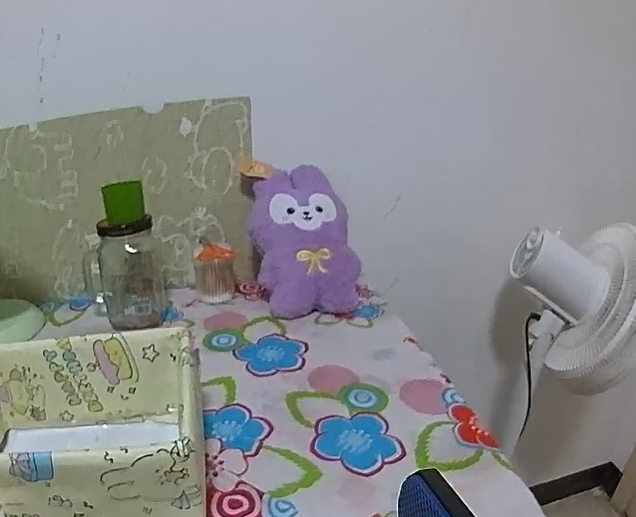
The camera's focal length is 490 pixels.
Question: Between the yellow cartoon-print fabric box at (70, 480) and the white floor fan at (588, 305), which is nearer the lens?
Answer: The yellow cartoon-print fabric box.

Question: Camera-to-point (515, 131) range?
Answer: 80.6 cm.

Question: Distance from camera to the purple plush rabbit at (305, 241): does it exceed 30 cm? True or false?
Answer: True.

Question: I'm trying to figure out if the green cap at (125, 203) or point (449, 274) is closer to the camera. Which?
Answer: The green cap at (125, 203).

